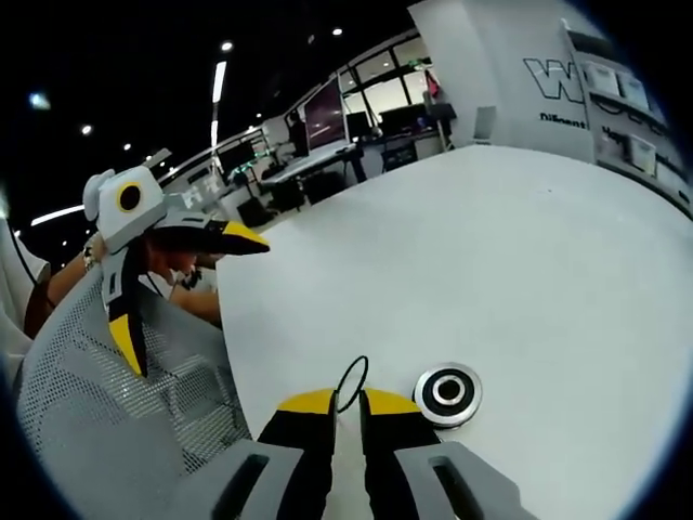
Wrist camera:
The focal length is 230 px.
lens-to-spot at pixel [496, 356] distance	13.3 cm
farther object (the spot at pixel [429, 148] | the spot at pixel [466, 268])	the spot at pixel [429, 148]
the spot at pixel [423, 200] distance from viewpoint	39.8 cm
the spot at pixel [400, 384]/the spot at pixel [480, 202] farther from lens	the spot at pixel [480, 202]
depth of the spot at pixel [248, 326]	24.7 cm
